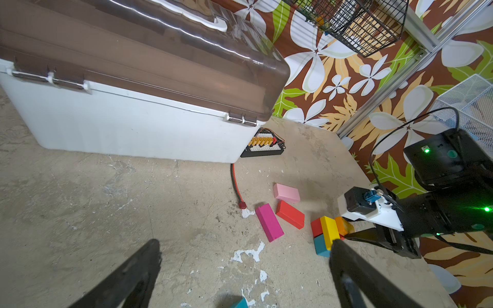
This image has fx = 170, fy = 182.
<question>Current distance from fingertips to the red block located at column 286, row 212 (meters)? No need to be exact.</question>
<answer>Approximately 0.28 meters.</answer>
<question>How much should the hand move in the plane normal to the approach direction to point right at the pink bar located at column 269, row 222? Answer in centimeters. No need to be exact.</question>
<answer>Go 5 centimeters to the right and 17 centimeters down.</answer>
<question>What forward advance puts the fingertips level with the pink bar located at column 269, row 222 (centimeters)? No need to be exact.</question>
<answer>That'd be 17 centimeters.</answer>
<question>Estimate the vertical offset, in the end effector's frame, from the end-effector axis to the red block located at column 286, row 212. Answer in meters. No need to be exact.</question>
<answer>Move 0.18 meters down.</answer>
